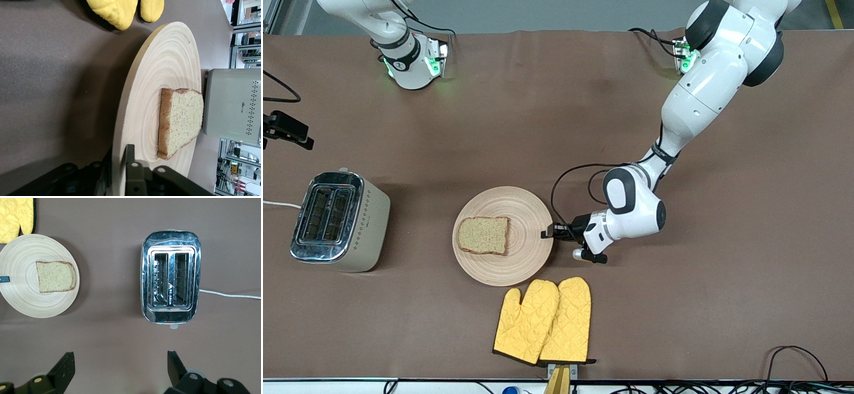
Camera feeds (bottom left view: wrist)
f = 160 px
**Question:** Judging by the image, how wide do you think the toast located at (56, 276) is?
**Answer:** Roughly 138mm

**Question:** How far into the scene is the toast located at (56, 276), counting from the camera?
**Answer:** Roughly 574mm

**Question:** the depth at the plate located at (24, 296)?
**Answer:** Roughly 606mm

